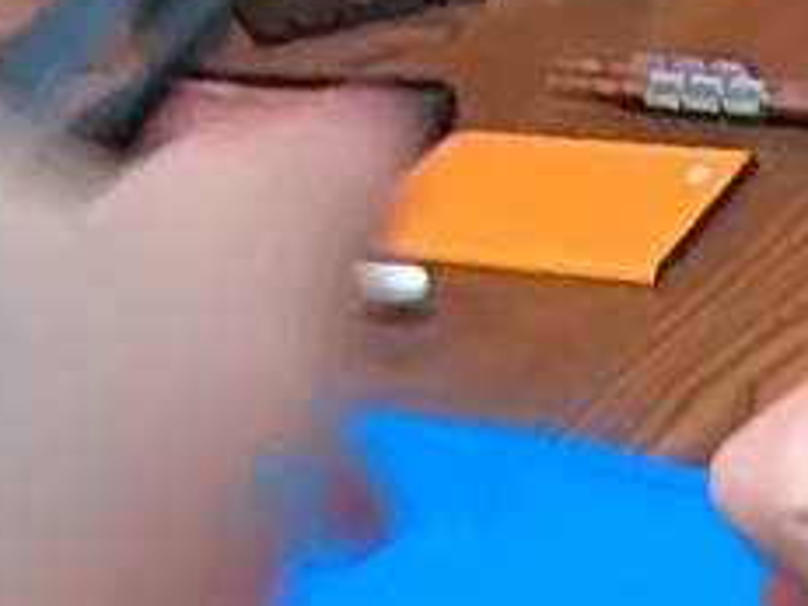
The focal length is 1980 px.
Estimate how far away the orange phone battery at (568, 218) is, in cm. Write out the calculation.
Opposite edges: (398, 192), (709, 215)
Real size ≈ 7.4 cm
Apparent size = √((709 - 398)² + (215 - 192)²) = 312 px
Depth = focal length × real size / apparent size = 1980 × 7.4 / 312 = 47.0 cm
